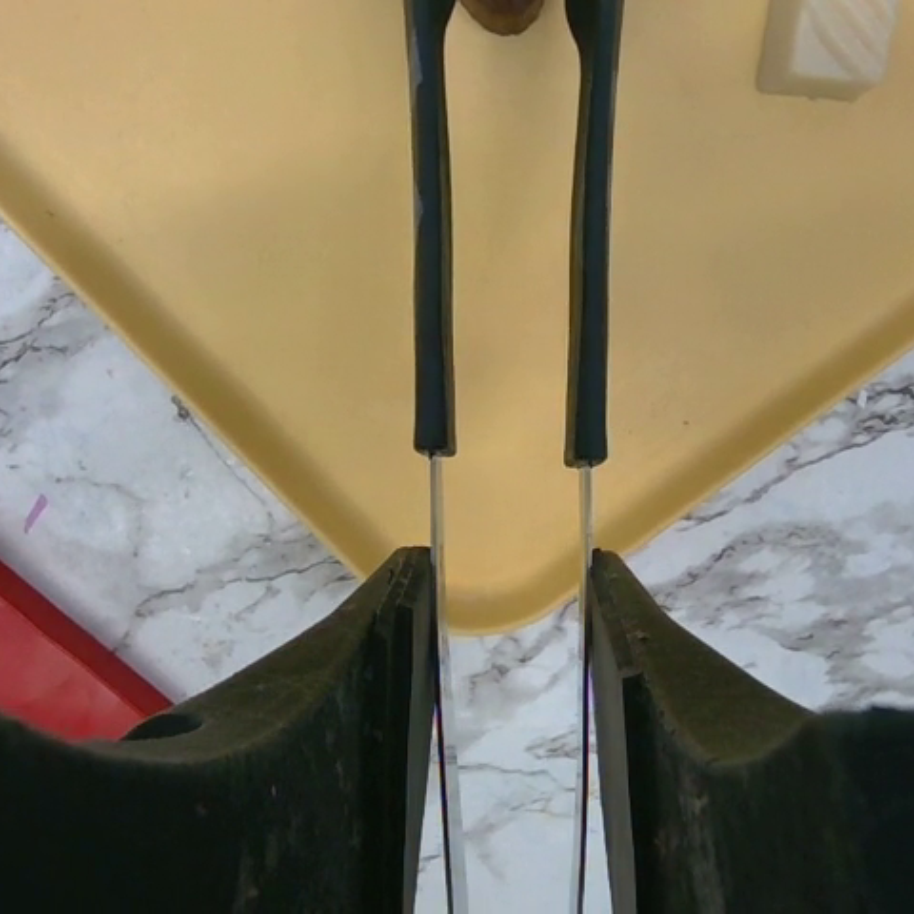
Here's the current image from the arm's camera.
Do you know how far the fingertips are from the yellow tray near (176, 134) (centimeters)? Just the number. 13.0
